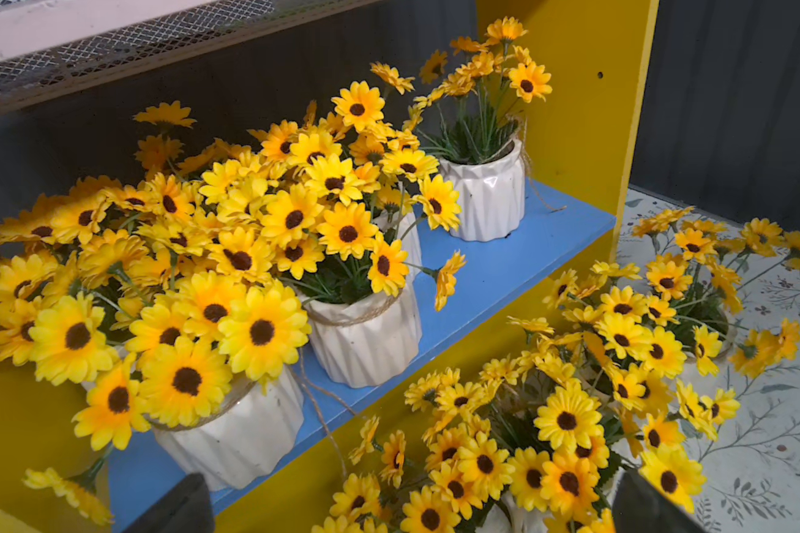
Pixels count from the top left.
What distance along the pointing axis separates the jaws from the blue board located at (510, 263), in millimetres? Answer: 288 mm.
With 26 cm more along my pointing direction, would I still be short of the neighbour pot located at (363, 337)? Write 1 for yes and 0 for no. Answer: 0
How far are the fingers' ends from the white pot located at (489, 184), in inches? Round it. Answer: 13 in.
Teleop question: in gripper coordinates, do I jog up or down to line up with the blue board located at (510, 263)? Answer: Down.
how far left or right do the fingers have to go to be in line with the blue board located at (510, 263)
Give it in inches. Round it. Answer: Right: 4 in.
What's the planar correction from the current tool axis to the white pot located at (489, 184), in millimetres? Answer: Right: 76 mm, down: 30 mm.
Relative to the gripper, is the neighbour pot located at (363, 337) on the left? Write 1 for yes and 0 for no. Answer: 1
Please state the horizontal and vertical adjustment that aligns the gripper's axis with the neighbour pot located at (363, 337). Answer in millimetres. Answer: Left: 32 mm, down: 87 mm.
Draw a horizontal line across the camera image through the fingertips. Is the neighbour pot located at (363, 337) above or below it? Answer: Above.
